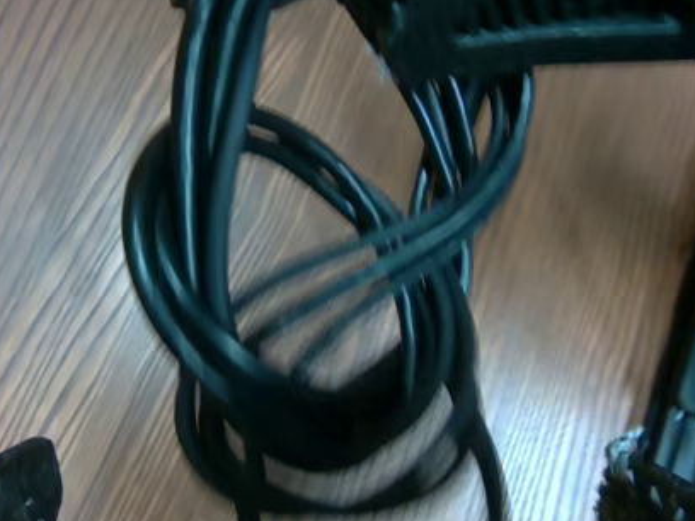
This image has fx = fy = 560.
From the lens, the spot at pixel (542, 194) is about 14.3 inches away.
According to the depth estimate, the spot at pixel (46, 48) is 12.1 inches from the camera.
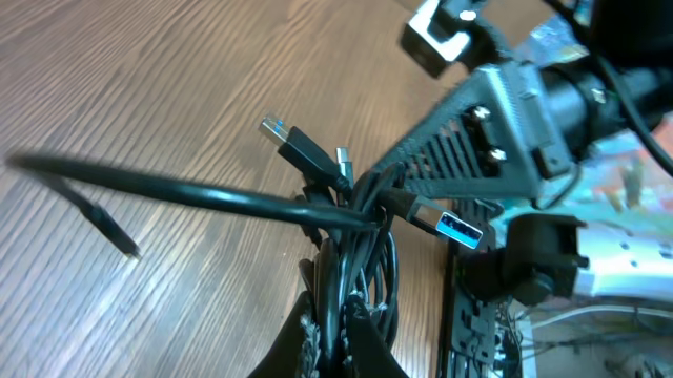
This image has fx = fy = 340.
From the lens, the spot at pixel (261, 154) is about 16.9 inches away.
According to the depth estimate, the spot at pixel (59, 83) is 14.0 inches from the camera.
